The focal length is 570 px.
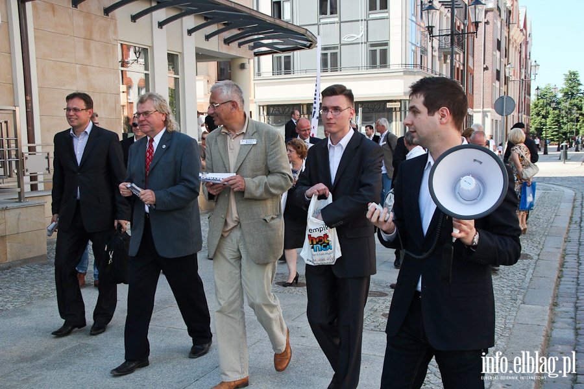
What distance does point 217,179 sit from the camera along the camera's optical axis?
3.86 meters

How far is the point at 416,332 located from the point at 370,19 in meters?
37.8

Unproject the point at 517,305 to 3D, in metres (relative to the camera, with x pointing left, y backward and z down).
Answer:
(-2.42, -6.15, 1.20)

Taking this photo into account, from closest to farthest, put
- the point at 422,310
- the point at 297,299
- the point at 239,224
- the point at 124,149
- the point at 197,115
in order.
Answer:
the point at 422,310
the point at 239,224
the point at 297,299
the point at 124,149
the point at 197,115

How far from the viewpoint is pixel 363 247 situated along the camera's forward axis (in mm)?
3736

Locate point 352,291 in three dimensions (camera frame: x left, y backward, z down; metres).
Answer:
(-0.39, -3.69, 0.63)

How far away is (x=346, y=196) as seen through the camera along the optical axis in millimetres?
3637

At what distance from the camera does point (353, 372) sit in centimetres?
366

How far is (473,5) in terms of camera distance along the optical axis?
1873 cm

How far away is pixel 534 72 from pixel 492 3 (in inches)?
325

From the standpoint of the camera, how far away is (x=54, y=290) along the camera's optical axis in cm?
670

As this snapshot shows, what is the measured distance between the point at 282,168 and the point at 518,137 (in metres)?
7.52

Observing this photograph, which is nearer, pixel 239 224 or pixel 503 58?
pixel 239 224

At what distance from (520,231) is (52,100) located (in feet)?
33.5

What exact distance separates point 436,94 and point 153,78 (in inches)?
488

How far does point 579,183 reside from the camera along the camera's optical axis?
23094mm

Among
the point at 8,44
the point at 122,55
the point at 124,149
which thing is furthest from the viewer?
the point at 122,55

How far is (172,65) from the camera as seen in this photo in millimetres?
14883

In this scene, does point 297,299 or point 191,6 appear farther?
point 191,6

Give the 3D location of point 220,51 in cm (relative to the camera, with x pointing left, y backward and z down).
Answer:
(208, -1666, -416)

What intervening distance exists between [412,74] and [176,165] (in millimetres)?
35384

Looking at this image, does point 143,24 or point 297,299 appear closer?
point 297,299

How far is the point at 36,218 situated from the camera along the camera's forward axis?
8086 mm
